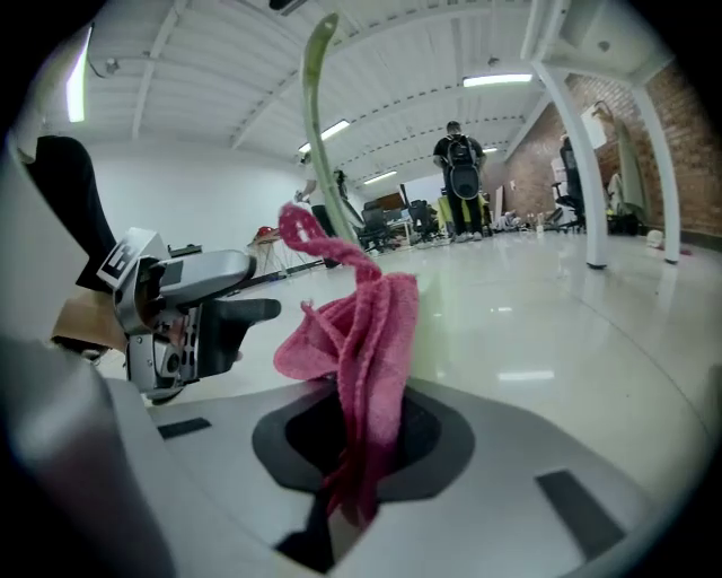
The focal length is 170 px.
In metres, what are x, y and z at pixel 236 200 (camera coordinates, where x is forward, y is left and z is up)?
(2.416, 2.318, 1.614)

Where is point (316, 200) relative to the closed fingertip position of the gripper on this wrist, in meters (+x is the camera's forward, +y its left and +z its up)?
(1.736, 0.579, 1.120)

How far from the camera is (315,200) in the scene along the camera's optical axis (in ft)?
6.069

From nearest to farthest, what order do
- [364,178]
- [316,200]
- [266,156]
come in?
[316,200] → [266,156] → [364,178]

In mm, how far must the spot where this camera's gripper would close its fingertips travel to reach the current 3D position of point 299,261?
3852

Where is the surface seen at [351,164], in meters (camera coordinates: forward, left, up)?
(4.399, 0.436, 3.756)

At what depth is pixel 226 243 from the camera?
232.6cm

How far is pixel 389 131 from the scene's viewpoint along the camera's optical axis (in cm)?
308.9

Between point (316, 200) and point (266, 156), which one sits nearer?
point (316, 200)

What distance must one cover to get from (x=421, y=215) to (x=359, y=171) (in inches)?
110.29

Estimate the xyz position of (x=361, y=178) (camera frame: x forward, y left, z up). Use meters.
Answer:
(5.394, 0.159, 3.932)

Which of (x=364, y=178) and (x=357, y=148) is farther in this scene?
(x=364, y=178)

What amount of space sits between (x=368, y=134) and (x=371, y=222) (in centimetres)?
222.5

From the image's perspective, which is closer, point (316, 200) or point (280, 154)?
point (316, 200)

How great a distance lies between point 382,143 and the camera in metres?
3.587

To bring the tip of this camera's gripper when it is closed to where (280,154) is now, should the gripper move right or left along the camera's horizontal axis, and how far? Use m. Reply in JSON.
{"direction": "left", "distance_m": 1.938}

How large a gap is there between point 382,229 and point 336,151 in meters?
2.647

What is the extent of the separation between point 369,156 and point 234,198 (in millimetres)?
3684

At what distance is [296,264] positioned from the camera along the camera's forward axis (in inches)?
138.63

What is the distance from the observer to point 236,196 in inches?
95.00

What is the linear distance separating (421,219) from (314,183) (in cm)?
300.1

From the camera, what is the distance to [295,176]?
3.511m

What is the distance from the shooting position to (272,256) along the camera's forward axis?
3.028 metres

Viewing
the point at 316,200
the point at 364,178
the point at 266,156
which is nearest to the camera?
the point at 316,200

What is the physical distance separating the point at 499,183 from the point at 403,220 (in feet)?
12.295

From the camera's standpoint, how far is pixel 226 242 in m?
2.321
